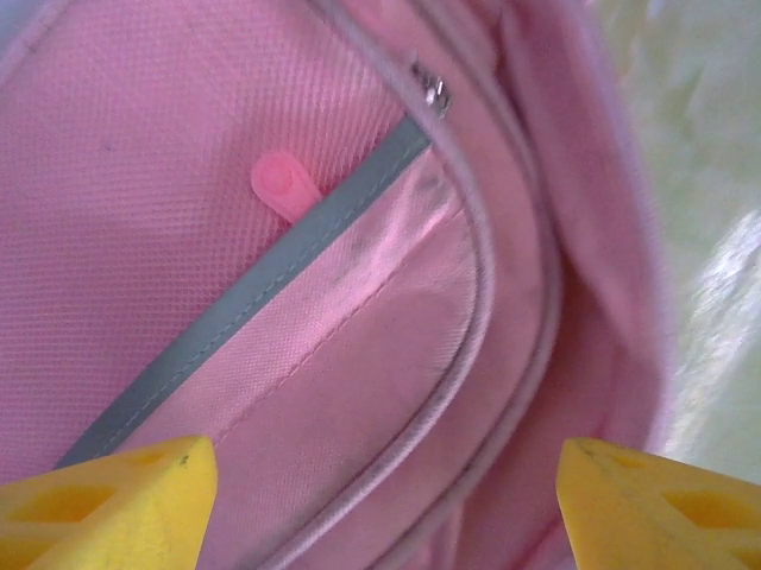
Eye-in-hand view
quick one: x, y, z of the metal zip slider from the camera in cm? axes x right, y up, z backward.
(1.4, 4.8, -11.7)
